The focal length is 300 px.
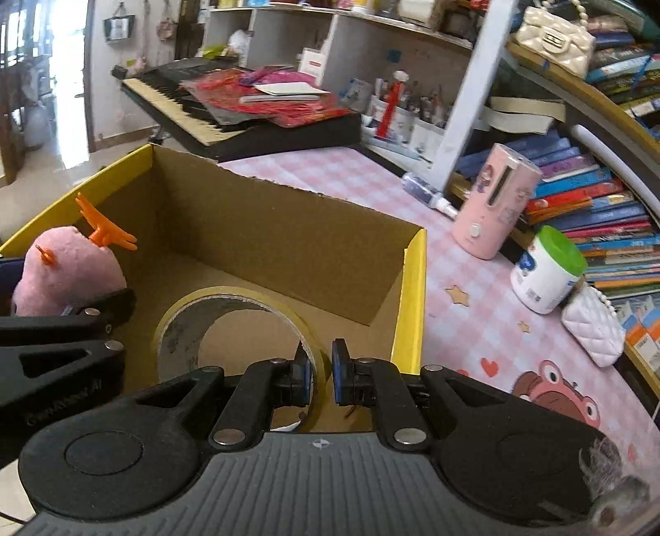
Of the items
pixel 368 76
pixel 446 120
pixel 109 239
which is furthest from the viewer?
pixel 368 76

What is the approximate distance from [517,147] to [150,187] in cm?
56.5

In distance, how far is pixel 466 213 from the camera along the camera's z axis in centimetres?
41.0

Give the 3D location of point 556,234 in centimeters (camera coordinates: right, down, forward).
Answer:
(34.0, -5.7, 34.2)

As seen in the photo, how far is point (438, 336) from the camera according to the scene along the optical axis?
0.292 m

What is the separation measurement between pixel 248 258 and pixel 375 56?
2.524 feet

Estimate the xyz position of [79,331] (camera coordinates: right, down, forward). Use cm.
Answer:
(-8.6, 2.1, 8.5)

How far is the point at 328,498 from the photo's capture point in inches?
1.57

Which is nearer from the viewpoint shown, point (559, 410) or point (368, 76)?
point (559, 410)

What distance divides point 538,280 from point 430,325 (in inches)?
7.35

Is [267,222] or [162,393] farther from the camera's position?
[267,222]

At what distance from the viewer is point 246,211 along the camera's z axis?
24.4cm

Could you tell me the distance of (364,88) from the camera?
27.37 inches

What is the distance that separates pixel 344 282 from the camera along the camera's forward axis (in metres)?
0.259

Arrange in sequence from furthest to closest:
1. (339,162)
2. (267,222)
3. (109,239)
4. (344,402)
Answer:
1. (339,162)
2. (267,222)
3. (109,239)
4. (344,402)

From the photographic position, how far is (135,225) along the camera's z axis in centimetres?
24.0

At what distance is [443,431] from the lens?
0.211 ft

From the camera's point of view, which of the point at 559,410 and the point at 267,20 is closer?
the point at 559,410

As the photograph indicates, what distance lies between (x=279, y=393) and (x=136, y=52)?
2554 millimetres

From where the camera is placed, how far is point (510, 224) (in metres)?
0.374

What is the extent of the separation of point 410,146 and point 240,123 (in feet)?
1.335

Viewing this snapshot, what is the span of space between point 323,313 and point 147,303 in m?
0.161

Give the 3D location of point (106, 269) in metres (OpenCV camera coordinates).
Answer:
(-0.105, -0.002, 0.126)
